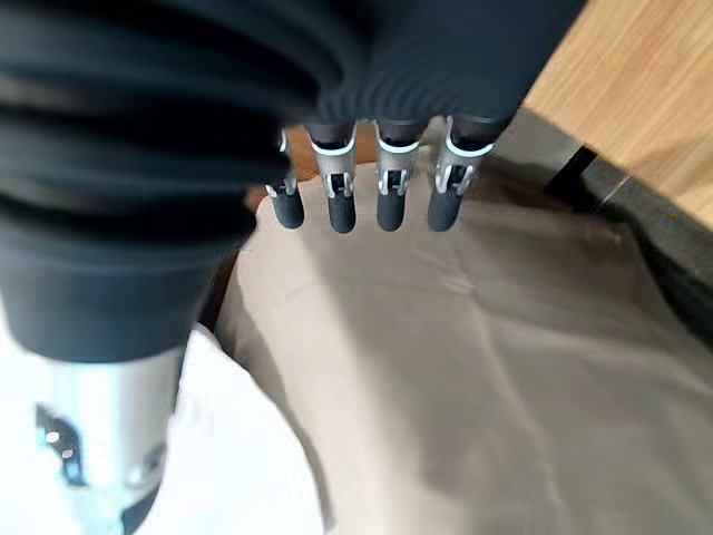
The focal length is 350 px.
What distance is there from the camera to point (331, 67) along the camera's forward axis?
61 mm

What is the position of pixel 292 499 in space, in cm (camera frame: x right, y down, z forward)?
(-4.1, 18.8, 30.9)

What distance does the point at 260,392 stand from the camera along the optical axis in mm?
368

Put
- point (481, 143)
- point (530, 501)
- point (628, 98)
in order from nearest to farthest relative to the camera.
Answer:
point (481, 143)
point (530, 501)
point (628, 98)

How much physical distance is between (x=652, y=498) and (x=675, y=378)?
0.163 m

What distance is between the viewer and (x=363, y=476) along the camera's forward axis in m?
0.278

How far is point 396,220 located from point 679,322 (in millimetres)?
519

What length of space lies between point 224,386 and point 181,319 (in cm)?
33.9

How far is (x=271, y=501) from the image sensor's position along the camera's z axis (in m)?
0.322

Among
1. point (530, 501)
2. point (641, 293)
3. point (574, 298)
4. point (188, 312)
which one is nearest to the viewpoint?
point (188, 312)

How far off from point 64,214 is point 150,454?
0.252 feet

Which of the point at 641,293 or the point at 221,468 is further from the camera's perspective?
the point at 641,293

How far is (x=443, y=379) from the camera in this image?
323mm

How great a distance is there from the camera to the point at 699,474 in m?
0.309

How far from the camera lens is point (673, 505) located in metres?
0.286

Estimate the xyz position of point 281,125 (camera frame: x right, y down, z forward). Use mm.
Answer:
(-11, -29, 65)

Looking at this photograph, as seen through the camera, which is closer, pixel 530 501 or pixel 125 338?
pixel 125 338

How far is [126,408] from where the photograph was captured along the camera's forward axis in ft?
0.295

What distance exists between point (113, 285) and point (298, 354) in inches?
12.41

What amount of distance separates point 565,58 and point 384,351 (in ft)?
1.178

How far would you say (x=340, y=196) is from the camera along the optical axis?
0.160 meters

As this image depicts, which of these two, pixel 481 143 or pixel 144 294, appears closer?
pixel 144 294

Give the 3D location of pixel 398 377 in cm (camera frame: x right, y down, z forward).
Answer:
(5.3, 8.4, 31.7)
